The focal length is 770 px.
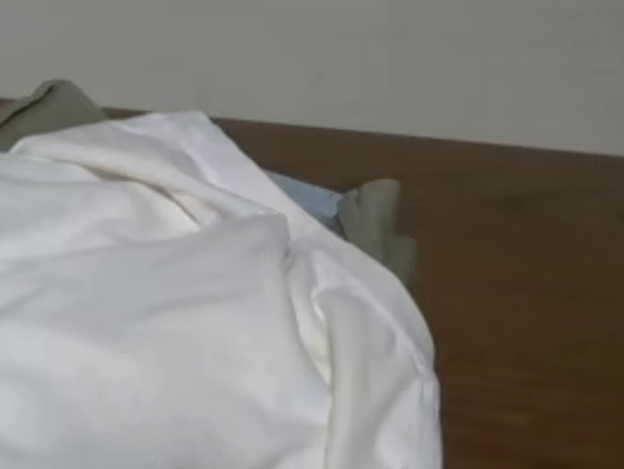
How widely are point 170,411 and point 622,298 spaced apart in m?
0.341

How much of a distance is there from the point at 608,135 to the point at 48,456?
0.558 metres

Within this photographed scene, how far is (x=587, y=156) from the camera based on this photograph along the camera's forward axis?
0.634 meters

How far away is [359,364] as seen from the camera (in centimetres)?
23.2

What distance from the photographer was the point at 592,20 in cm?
58.4

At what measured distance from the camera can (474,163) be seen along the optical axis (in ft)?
1.958

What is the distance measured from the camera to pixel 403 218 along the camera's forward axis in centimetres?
51.5

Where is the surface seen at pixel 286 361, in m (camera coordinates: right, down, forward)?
(-0.008, 0.037, 0.222)

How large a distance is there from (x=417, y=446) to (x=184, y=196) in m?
0.137

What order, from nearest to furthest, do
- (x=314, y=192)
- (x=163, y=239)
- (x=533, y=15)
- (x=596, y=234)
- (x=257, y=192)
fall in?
(x=163, y=239) → (x=257, y=192) → (x=314, y=192) → (x=596, y=234) → (x=533, y=15)

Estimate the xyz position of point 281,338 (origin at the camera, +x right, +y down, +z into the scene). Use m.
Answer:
(-0.009, 0.031, 0.226)

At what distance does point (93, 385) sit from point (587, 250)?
0.384 metres

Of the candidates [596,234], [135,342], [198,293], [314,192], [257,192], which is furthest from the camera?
[596,234]

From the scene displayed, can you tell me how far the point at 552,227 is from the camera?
524mm

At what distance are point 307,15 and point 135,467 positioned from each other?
1.474ft

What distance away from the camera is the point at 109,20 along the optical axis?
57.8cm

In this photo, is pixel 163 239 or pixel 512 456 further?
pixel 512 456

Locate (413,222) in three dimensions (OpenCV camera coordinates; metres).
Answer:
(0.067, -0.008, 0.510)

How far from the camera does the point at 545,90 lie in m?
0.612

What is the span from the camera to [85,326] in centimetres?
21.5

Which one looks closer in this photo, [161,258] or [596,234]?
[161,258]

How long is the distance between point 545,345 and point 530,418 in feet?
0.201

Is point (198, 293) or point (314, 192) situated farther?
point (314, 192)
